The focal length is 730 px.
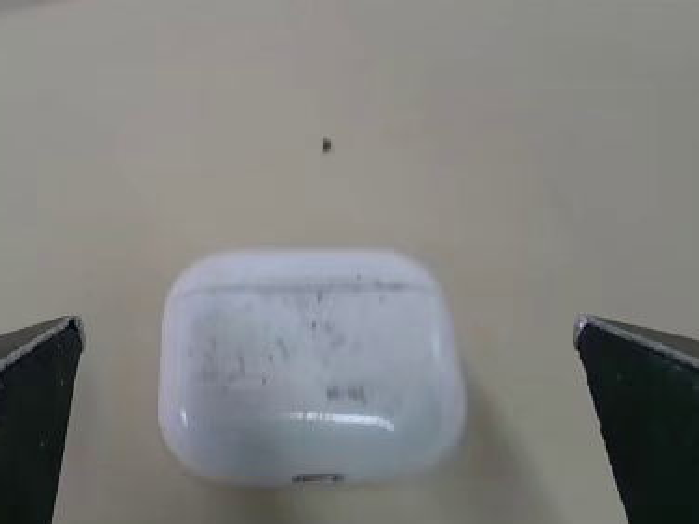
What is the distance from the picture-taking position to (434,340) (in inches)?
5.05

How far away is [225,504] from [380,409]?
0.029m

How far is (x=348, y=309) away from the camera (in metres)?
0.131

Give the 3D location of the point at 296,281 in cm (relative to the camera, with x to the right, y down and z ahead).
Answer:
(-1.0, 0.4, 13.4)

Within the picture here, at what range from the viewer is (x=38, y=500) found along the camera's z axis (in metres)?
0.076

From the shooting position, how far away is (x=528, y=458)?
0.399 feet

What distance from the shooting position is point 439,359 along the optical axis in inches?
4.95

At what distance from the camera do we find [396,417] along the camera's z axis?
11.9cm

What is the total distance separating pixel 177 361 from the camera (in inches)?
4.75

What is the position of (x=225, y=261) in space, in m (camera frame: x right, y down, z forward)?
(-0.023, 0.000, 0.135)

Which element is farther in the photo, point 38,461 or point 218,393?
point 218,393

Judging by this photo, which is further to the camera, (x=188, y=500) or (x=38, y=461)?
(x=188, y=500)

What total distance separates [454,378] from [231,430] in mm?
38

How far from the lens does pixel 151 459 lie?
0.113 metres

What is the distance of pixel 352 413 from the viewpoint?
0.118 metres

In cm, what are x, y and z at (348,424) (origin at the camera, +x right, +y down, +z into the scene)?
(0.0, 2.6, 11.8)

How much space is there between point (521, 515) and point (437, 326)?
34 millimetres

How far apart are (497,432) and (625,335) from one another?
40mm

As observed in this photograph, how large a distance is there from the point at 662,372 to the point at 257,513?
63mm

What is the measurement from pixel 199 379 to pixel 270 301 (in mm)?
20
